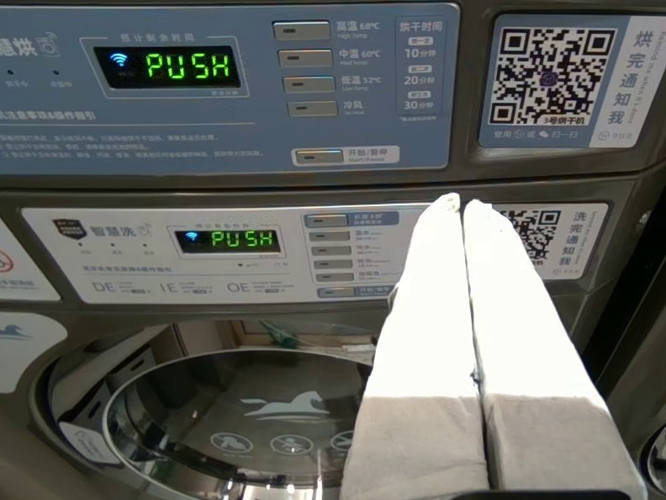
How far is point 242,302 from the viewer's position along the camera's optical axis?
450mm

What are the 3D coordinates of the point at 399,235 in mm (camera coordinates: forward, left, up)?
(386, -47, 10)

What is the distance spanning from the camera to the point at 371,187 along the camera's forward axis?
0.356 m

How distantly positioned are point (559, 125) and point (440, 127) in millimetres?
73

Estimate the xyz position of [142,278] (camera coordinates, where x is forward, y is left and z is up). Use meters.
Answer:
(0.437, 0.139, -0.021)

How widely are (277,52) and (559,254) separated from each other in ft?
0.843

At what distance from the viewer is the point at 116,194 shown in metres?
0.373

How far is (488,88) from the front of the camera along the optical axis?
0.991 ft

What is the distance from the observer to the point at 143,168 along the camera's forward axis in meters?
0.352

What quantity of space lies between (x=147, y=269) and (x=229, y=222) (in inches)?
3.44

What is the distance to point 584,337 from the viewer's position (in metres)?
0.525

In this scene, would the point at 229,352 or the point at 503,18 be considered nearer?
the point at 503,18

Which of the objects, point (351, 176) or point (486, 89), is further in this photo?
point (351, 176)

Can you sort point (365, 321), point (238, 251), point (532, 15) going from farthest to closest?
point (365, 321)
point (238, 251)
point (532, 15)

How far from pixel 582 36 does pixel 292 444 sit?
57.7 centimetres

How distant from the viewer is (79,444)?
0.707m

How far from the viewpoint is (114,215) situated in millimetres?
388
